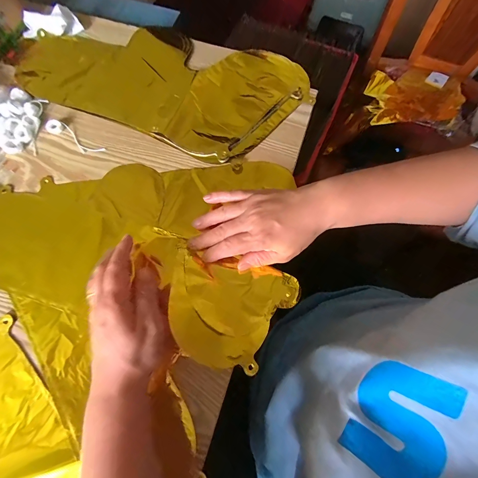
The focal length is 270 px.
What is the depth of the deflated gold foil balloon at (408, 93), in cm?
71.4
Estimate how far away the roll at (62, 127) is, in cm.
38.1
